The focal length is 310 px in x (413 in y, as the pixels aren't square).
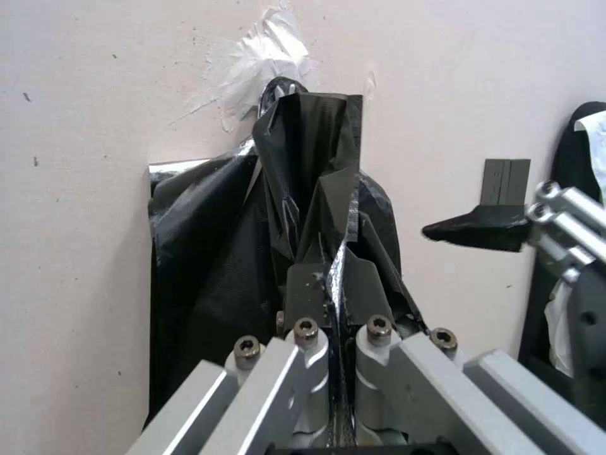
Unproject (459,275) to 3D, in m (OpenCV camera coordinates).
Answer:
(0.312, 0.065, 0.605)

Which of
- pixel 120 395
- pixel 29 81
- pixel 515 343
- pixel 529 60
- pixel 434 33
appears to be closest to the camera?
pixel 29 81

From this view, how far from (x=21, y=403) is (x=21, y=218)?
0.464 ft

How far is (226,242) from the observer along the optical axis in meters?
0.30

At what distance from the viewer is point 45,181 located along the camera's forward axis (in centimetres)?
27.5

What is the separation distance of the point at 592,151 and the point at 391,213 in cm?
63.5

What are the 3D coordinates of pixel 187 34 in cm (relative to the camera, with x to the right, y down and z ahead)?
(-11.3, -14.7, 30.4)

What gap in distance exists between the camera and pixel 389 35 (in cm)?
42.0

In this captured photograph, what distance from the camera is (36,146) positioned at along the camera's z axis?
26.7 centimetres

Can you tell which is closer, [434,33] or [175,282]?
[175,282]

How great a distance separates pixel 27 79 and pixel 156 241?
0.14m

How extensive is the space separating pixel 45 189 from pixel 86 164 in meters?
0.04

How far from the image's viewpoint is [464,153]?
1.791 ft

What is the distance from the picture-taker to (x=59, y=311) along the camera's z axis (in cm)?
30.0

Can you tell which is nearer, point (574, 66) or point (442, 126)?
point (442, 126)

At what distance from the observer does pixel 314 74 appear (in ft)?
1.23

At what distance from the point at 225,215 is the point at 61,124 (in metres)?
0.16

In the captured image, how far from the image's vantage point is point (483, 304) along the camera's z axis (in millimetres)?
674

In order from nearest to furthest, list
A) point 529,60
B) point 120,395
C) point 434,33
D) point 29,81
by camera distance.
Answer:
1. point 29,81
2. point 120,395
3. point 434,33
4. point 529,60

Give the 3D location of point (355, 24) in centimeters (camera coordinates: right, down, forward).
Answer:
(6.9, -19.8, 39.0)

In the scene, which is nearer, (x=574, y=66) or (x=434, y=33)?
(x=434, y=33)

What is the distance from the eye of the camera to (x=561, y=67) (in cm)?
65.4

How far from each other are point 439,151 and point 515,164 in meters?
0.25
